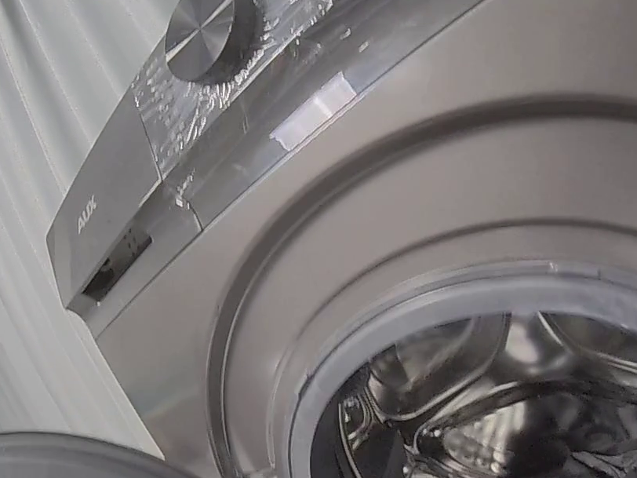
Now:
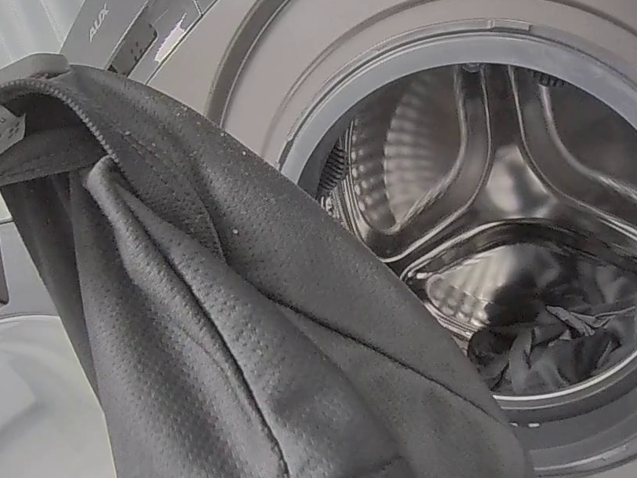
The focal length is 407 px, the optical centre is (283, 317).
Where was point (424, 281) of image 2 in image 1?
[440, 437]
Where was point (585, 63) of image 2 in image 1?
out of view
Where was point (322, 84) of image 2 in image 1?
[345, 320]
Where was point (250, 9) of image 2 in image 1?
[258, 232]
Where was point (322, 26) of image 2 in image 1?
[342, 253]
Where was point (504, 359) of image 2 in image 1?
out of view
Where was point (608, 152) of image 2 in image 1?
hidden
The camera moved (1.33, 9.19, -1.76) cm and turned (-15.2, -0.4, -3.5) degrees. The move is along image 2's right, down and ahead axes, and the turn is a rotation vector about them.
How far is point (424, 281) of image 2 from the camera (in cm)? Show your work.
Match in image 1: (440, 437)
Lens distortion: too large to triangulate
Depth by eye ≈ 60.6 cm
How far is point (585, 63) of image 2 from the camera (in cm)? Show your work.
Match in image 1: out of view, so can't triangulate
Depth by eye ≈ 14.6 cm
